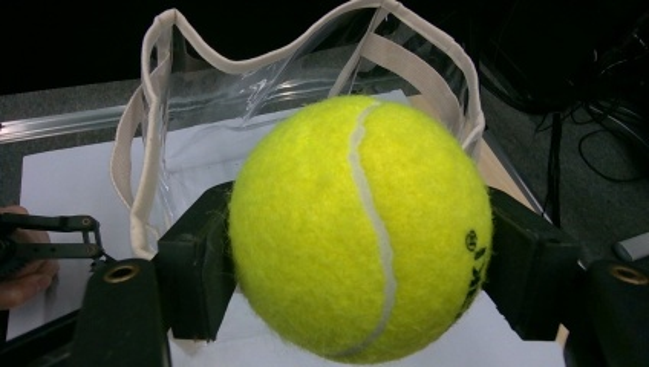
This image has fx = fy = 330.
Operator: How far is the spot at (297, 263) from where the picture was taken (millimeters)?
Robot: about 63 mm
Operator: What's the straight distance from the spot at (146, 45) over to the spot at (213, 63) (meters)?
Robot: about 0.042 m
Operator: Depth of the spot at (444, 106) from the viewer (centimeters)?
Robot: about 29.8 cm
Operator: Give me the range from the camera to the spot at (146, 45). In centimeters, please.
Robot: about 21.0 cm
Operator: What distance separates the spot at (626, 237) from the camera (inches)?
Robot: about 45.9 in
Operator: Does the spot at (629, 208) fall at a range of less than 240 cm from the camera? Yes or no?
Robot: yes
